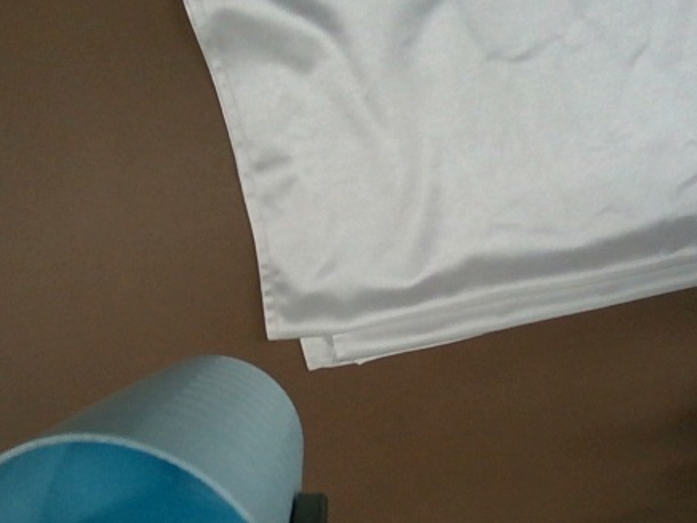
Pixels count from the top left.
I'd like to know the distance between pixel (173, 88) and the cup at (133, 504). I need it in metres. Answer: 0.432 m.
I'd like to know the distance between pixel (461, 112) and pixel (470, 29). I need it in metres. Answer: 0.065 m.
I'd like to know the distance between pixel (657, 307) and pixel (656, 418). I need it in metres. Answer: 0.100 m.
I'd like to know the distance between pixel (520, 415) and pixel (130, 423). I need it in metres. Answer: 0.488 m.
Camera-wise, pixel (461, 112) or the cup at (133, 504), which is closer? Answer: The cup at (133, 504).
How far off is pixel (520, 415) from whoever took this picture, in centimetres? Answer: 55.5 cm.
